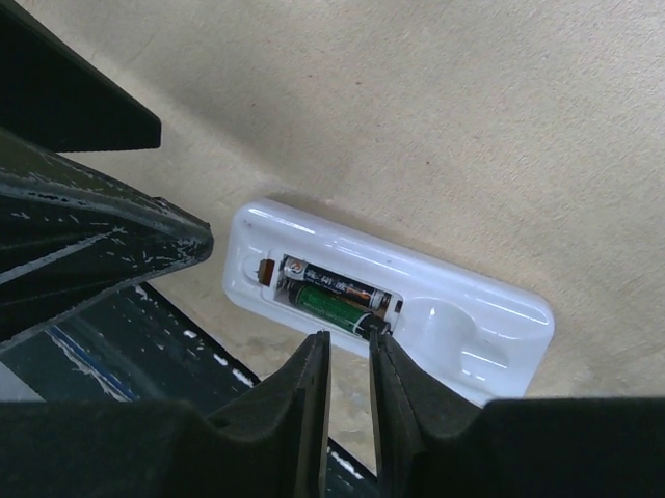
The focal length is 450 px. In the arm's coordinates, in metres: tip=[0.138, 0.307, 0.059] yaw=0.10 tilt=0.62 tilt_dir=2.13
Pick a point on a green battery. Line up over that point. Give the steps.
Green battery: at (313, 300)
Where the gripper would land: (374, 304)
Gap right in the picture ≈ -0.024 m
Gap up in the picture ≈ 0.000 m
Picture right, in the arm's axes = (cos(yaw), sin(yaw)) = (cos(0.10), sin(0.10)) = (0.995, 0.100)
Picture up, in the arm's axes = (-sin(yaw), cos(yaw)) = (-0.100, 0.995)
Move = gap right · picture right + gap up · picture up = -0.024 · (0.995, 0.100) + 0.000 · (-0.100, 0.995) = (-0.024, -0.002) m
Target = tip + move = (0.138, 0.307) + (-0.024, -0.002) = (0.114, 0.305) m
Distance to move = √((-0.024)² + (-0.002)²) = 0.024 m
Lined up before the move (within 0.02 m)? 0.024 ≥ 0.02, so no
